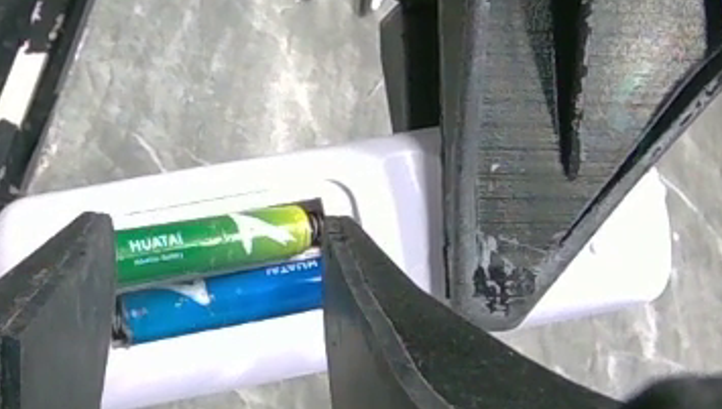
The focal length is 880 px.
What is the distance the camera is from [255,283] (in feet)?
0.550

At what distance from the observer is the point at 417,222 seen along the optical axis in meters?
0.179

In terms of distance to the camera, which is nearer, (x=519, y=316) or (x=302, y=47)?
(x=519, y=316)

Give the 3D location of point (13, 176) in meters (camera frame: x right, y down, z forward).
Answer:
(-0.119, -0.009, 0.290)

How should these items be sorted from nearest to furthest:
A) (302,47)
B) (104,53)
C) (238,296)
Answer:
(238,296) → (104,53) → (302,47)

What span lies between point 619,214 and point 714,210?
34.5 centimetres

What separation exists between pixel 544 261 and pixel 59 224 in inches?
3.65

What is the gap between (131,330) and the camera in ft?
0.531

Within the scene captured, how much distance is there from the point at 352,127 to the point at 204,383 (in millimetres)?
218

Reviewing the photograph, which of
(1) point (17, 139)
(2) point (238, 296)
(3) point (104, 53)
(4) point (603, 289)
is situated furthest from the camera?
(3) point (104, 53)

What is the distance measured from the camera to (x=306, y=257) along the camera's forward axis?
17.1 centimetres

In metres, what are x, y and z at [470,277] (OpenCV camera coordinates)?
(0.020, 0.013, 0.170)

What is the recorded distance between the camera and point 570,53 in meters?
0.175

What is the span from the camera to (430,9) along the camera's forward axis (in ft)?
0.684

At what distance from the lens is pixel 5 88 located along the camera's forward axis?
293 mm

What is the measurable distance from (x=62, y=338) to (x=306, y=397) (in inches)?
9.72

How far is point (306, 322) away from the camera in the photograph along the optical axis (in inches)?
6.78

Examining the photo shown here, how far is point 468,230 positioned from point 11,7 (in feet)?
0.677

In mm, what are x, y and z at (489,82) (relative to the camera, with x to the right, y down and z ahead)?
(24, -24, 174)

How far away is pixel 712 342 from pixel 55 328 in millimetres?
442

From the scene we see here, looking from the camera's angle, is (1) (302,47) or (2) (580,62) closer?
(2) (580,62)

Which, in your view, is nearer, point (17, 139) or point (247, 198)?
point (247, 198)

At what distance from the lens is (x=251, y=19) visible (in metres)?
0.356
